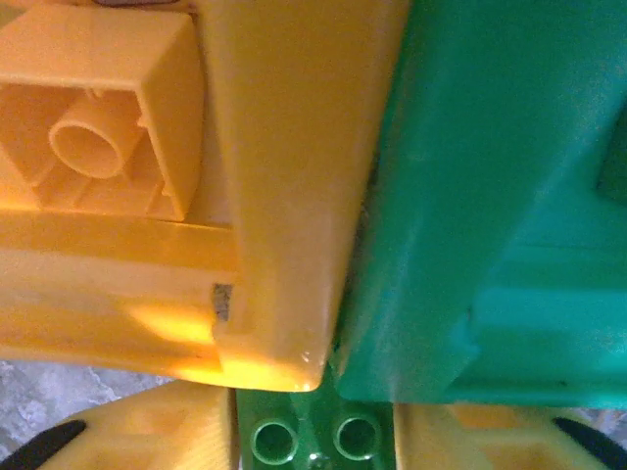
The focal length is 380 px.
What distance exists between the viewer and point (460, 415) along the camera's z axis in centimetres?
7.0

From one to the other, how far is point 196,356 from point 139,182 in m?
0.031

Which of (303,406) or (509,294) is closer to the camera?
(509,294)

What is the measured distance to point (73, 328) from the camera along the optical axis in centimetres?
5.7

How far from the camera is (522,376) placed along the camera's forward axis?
0.199 feet

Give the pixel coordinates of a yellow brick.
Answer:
[93,132]

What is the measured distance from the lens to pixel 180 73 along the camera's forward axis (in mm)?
64

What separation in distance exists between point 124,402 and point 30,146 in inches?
1.87

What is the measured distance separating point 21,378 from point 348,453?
8.5cm

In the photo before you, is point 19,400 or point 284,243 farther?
point 19,400

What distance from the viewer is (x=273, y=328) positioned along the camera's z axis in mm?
58

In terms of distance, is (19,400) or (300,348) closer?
(300,348)

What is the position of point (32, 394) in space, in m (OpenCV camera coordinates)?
(-0.072, 0.041, 0.097)

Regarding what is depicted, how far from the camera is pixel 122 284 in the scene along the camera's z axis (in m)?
0.053

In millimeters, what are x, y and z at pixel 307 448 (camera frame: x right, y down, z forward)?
(-2, 47, 84)

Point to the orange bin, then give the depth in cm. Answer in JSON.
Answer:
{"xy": [285, 196], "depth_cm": 4.6}

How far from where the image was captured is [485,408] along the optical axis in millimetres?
70

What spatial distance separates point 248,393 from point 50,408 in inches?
2.20

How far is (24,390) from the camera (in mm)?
97

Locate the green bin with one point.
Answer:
[509, 196]
